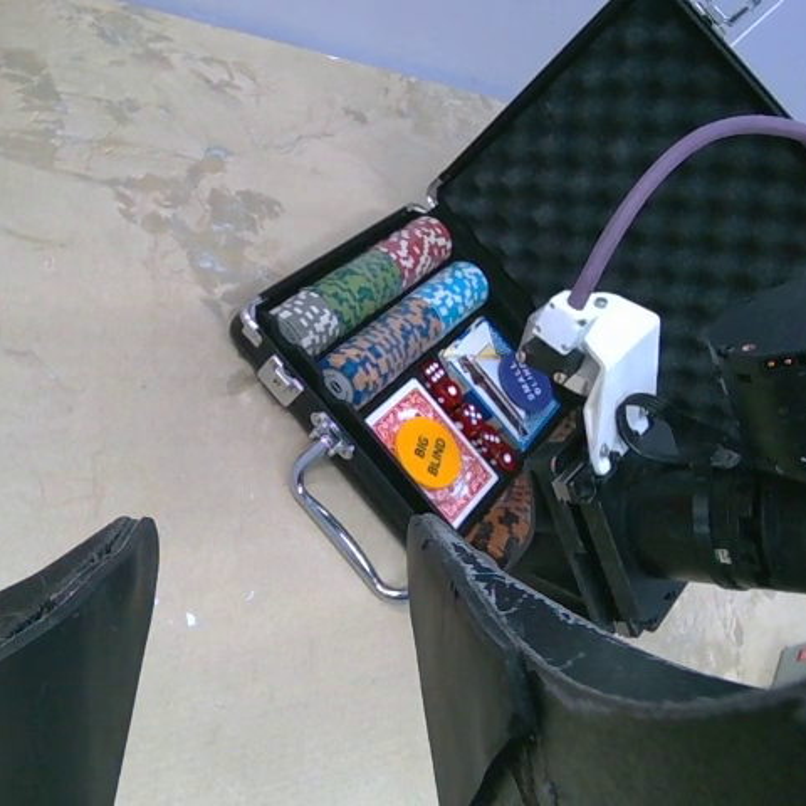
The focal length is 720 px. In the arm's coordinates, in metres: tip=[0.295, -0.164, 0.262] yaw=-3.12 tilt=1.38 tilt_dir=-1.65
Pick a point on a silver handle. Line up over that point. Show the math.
Silver handle: at (329, 444)
Where the gripper would land: (69, 698)
Error right in the image ≈ 0.122 m
Error up in the image ≈ 0.147 m
Image right, in the arm's axes = (cos(yaw), sin(yaw)) = (cos(-3.12), sin(-3.12)) = (-1.000, -0.022)
Image up, in the arm's axes = (-sin(yaw), cos(yaw)) = (0.022, -1.000)
Move = error right * image right + error up * image up = 0.122 * (-1.000, -0.022) + 0.147 * (0.022, -1.000) = (-0.119, -0.150) m
Target = tip + move = (0.295, -0.164) + (-0.119, -0.150) = (0.176, -0.314) m
Distance to move = sqrt((-0.119)^2 + (-0.150)^2) = 0.191 m
Lined up before moving (within 0.02 m)? 0.191 >= 0.02, so no
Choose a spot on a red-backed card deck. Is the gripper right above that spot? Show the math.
Red-backed card deck: at (408, 403)
Where the gripper would land: (69, 698)
Error right in the image ≈ 0.182 m
Error up in the image ≈ 0.192 m
Image right, in the arm's axes = (cos(yaw), sin(yaw)) = (cos(-3.12), sin(-3.12)) = (-1.000, -0.022)
Image up, in the arm's axes = (-sin(yaw), cos(yaw)) = (0.022, -1.000)
Move = error right * image right + error up * image up = 0.182 * (-1.000, -0.022) + 0.192 * (0.022, -1.000) = (-0.178, -0.196) m
Target = tip + move = (0.295, -0.164) + (-0.178, -0.196) = (0.117, -0.360) m
Distance to move = sqrt((-0.178)^2 + (-0.196)^2) = 0.265 m
Lined up (within 0.02 m)? 0.265 >= 0.02, so no
